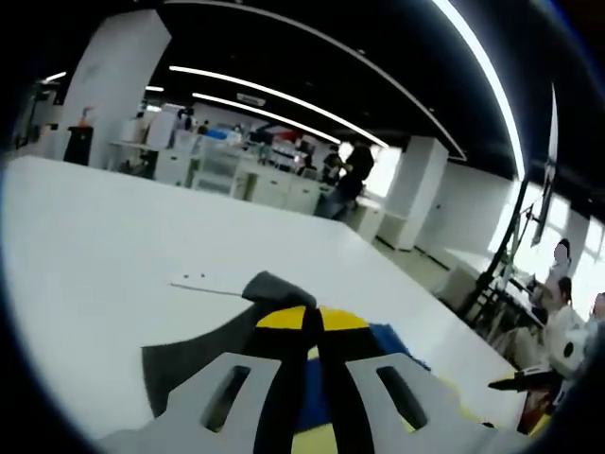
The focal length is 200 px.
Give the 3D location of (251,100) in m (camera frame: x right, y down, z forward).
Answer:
(-1.856, -3.786, 5.267)

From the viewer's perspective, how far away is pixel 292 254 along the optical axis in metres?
0.548

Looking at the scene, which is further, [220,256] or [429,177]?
[429,177]

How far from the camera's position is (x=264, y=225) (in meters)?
0.676

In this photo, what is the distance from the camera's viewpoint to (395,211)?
4.290 meters

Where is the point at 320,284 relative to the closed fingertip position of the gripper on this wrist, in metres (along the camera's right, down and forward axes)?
(0.025, 0.094, 0.326)

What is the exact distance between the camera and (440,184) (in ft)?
14.269

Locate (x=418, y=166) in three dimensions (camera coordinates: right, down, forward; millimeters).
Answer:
(2390, -1227, 3919)

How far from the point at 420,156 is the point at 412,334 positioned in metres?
4.544

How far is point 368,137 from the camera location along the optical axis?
533.4 cm

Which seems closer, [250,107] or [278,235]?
[278,235]

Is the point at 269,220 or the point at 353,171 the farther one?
the point at 353,171

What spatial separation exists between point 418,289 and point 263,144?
574.9 centimetres

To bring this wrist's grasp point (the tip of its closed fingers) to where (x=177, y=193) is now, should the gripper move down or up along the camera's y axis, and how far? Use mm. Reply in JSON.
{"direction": "up", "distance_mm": 161}

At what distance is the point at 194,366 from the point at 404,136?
5576 millimetres

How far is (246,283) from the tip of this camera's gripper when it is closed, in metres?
0.274

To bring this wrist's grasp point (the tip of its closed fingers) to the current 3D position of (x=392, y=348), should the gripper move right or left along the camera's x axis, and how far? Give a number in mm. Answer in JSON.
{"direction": "right", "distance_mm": 149}

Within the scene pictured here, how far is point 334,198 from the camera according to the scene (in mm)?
2377

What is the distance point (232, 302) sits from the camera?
29.7 centimetres

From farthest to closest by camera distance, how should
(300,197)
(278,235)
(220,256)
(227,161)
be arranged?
(300,197), (227,161), (278,235), (220,256)

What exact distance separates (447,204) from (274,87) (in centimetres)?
513.8

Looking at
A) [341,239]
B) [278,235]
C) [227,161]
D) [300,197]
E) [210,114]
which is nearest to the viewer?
[278,235]

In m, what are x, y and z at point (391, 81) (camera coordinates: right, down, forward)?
(1.223, -2.126, 2.325)

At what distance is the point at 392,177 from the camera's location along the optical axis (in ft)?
16.064

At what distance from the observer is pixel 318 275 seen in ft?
1.593

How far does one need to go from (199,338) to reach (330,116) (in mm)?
5648

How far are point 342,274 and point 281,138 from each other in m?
5.790
